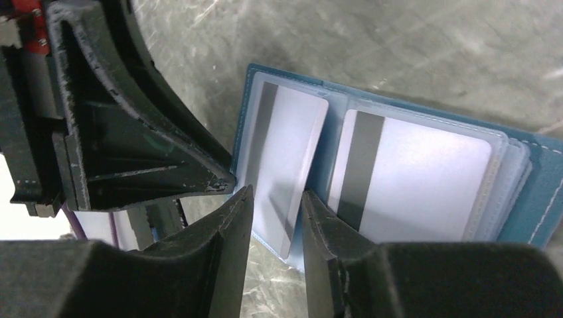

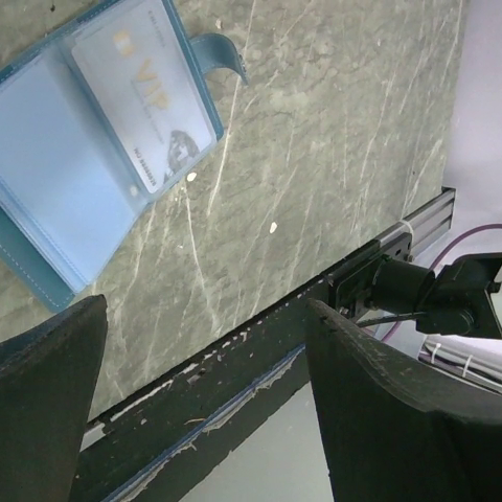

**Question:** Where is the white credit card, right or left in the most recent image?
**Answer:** left

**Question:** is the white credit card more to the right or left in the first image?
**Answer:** right

